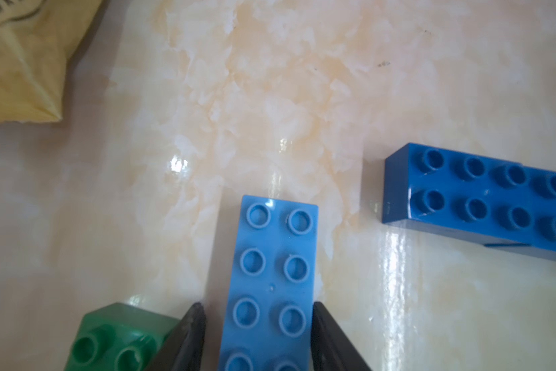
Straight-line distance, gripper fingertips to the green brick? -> 5.2 cm.
